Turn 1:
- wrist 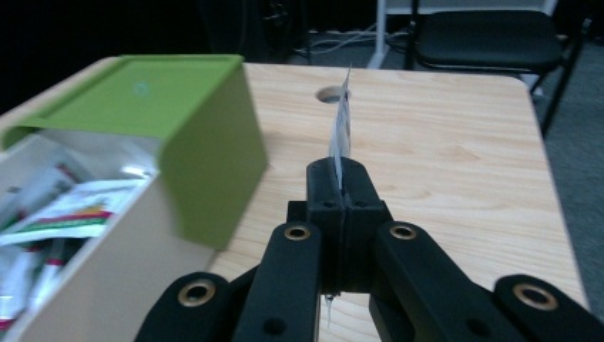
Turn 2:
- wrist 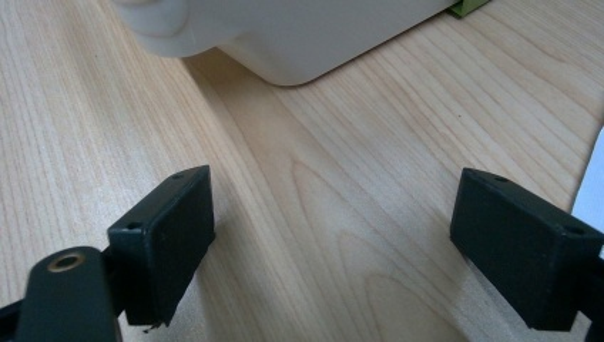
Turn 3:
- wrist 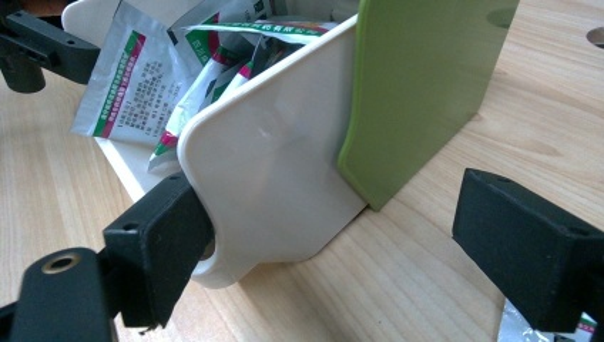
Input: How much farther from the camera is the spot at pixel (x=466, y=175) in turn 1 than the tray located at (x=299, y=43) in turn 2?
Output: 19.7 cm
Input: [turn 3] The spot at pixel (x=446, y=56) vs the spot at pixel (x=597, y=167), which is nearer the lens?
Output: the spot at pixel (x=446, y=56)
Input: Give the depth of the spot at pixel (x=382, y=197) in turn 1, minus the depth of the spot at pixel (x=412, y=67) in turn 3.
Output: 17.6 cm
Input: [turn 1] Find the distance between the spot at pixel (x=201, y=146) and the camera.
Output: 22.6 cm
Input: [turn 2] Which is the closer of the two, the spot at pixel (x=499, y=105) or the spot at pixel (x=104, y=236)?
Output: the spot at pixel (x=104, y=236)
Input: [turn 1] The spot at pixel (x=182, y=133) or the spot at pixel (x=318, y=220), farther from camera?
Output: the spot at pixel (x=182, y=133)
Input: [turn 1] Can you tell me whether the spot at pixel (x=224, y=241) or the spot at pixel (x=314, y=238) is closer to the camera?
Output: the spot at pixel (x=314, y=238)
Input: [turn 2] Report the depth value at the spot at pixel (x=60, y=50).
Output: 14.2 cm
